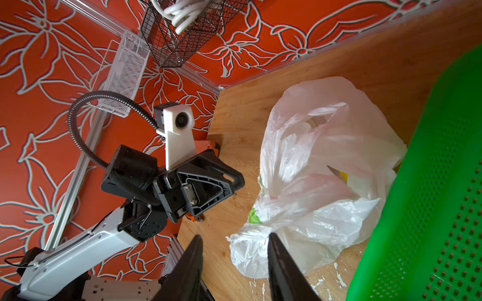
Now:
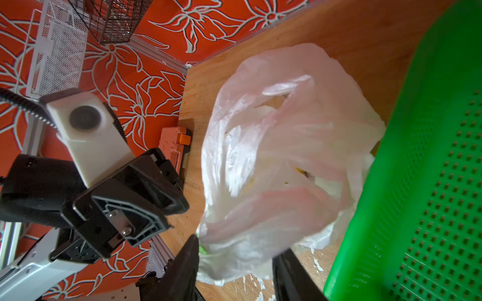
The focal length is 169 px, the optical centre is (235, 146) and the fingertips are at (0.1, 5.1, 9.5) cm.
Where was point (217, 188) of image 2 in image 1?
[271, 177]
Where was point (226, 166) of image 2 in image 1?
[281, 161]
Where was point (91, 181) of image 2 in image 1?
[171, 165]
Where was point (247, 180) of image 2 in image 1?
[301, 170]
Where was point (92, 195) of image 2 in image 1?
[177, 171]
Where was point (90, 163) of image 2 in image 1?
[175, 151]
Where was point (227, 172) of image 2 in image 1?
[282, 165]
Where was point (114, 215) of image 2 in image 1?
[189, 188]
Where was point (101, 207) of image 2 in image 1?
[182, 180]
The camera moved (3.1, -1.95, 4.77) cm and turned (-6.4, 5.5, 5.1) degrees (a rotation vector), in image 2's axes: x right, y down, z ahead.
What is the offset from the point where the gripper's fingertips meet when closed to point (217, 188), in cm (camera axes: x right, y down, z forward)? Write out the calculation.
Same point in image 1: (271, 177)
Lens distortion: small
Without the rotation = (271, 177) rotated by (6.4, -5.5, -5.1) degrees = (256, 155)
Shift in x = 256 - 217 = 39 px
Pixels from centre = 256 - 235 = 21 px
Depth = (focal length × move right - pixels from centre × move ahead) / shift = (169 × 3.1 - 21 × 4.77) / 39 = (523.9 - 100.17) / 39 = 423.73 / 39 = 10.9 cm
Right of the camera ≈ -1.2 cm
Down from the camera ≈ 2.5 cm
From the fingertips = (right, down, depth) - fingertips = (-1.2, 2.5, 10.9) - (0.1, 5.1, 9.5) = (-1.3, -2.6, 1.4) cm
Would the fingertips close on that exact spot? no
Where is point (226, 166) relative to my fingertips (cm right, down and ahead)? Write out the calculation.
Same point in image 1: (281, 161)
Lens distortion: small
Without the rotation = (281, 161) rotated by (6.4, -5.5, -5.1) degrees = (264, 139)
Shift in x = 264 - 226 = 38 px
Pixels from centre = 264 - 235 = 29 px
Depth = (focal length × move right - pixels from centre × move ahead) / shift = (169 × 3.1 - 29 × 4.77) / 38 = (523.9 - 138.33) / 38 = 385.57 / 38 = 10.1 cm
Right of the camera = (x - centre x) × depth / focal length = (226 - 235) × 10.1 / 169 = -0.5 cm
Down from the camera = (y - centre y) × depth / focal length = (166 - 146) × 10.1 / 169 = 1.2 cm
From the fingertips = (right, down, depth) - fingertips = (-0.5, 1.2, 10.1) - (0.1, 5.1, 9.5) = (-0.6, -3.9, 0.6) cm
Would the fingertips close on that exact spot? no
